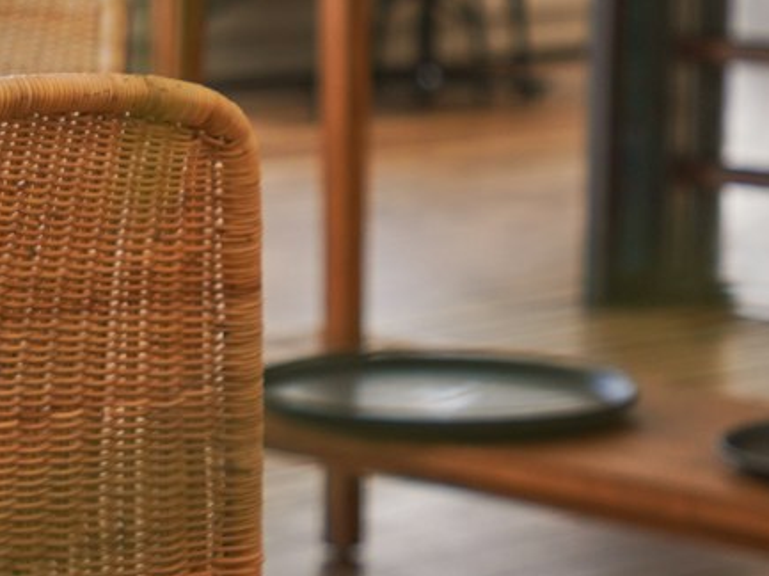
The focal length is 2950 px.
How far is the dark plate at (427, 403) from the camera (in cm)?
278.7
